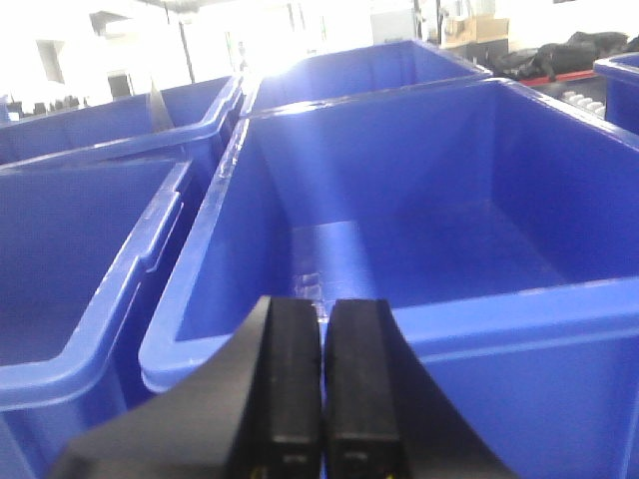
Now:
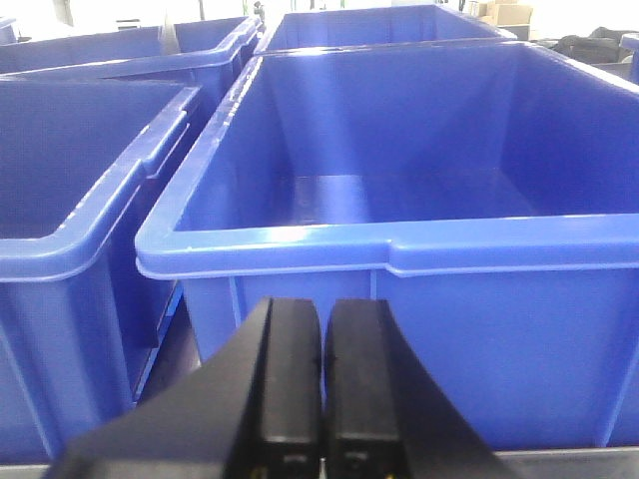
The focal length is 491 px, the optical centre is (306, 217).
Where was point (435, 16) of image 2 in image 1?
[414, 53]
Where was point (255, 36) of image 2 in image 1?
[240, 96]
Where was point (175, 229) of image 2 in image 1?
[176, 339]
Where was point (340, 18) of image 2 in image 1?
[323, 66]
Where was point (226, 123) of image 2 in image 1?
[218, 205]
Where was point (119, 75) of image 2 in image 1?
[112, 156]
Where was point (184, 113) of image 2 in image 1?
[177, 194]
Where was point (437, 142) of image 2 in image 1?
[427, 181]
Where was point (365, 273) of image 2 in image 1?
hidden
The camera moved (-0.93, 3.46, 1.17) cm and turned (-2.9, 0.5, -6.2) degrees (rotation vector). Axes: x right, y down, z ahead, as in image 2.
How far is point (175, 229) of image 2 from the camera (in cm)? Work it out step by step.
Same point in image 1: (176, 339)
Lens distortion: small
With the camera's turn undone = (176, 339) rotated by (2.9, -0.5, 6.2) degrees = (162, 298)
Disparity in y = 298 - 229 = 69 px
Pixels from centre = 298 - 217 = 81 px
Depth = (focal length · move down - pixels from centre · move ahead) / disparity = (491 · 3.46 - 81 · 1.17) / 69 = (1698.86 - 94.77) / 69 = 1604.09 / 69 = 23.2 cm
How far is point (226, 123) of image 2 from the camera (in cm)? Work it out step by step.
Same point in image 1: (218, 205)
Lens distortion: small
With the camera's turn undone = (218, 205) rotated by (2.9, -0.5, 6.2) degrees = (216, 170)
Disparity in y = 170 - 123 = 47 px
Pixels from centre = 170 - 217 = -47 px
Depth = (focal length · move down - pixels from centre · move ahead) / disparity = (491 · 3.46 - (-47) · 1.17) / 47 = (1698.86 - (-54.99)) / 47 = 1753.85 / 47 = 37.3 cm
